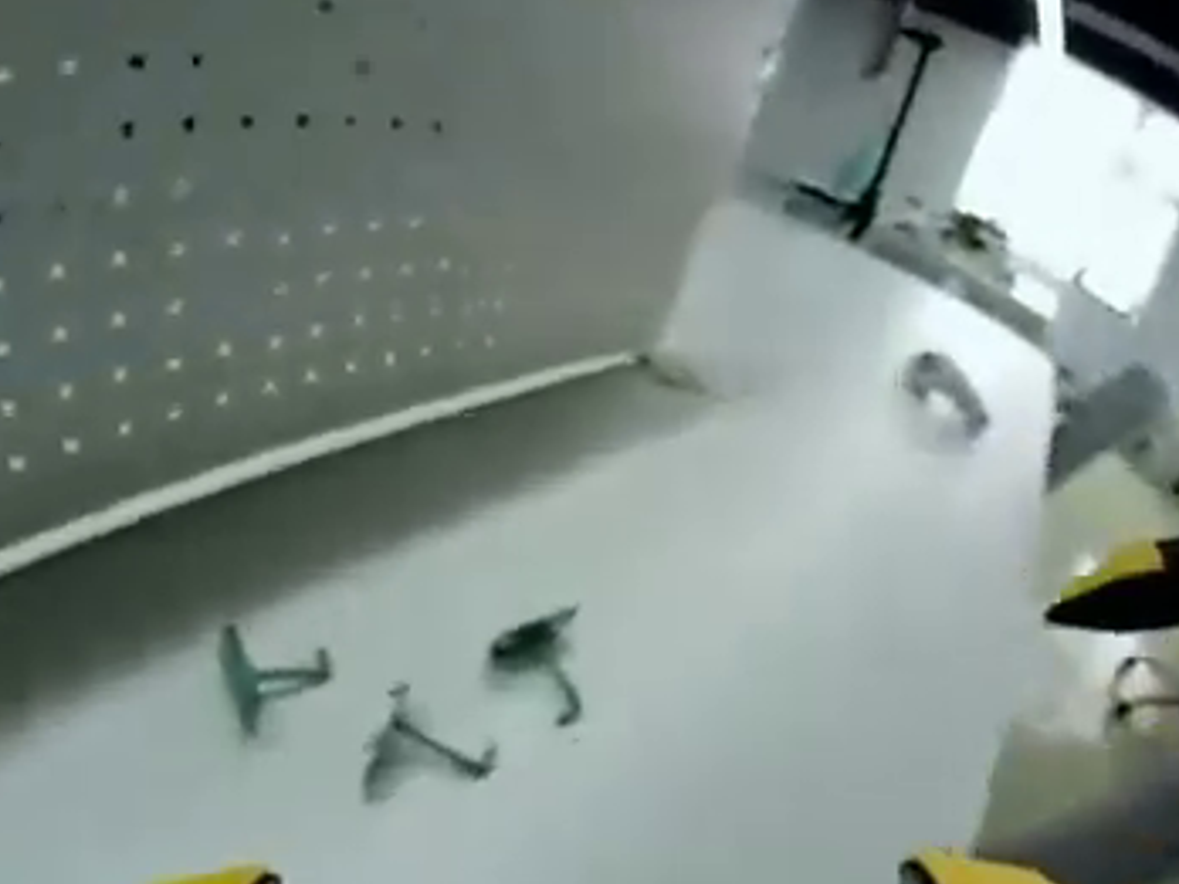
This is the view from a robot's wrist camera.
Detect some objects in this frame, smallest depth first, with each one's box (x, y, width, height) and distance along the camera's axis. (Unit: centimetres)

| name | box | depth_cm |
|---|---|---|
| green plastic hook | [220, 623, 112, 115] | 23.2 |
| green plastic hook | [363, 684, 135, 119] | 25.3 |
| green plastic hook | [491, 606, 92, 122] | 30.5 |
| gray curved object | [1047, 366, 122, 122] | 81.6 |

